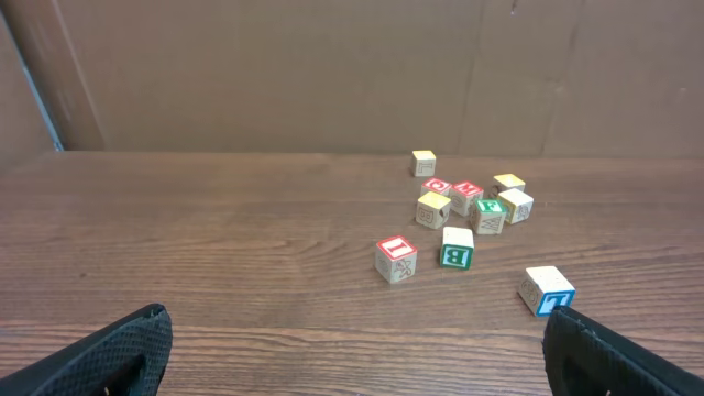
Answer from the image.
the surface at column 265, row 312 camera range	0.314 m
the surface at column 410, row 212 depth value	0.455 m
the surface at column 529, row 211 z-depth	0.436 m
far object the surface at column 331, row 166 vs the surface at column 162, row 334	the surface at column 331, row 166
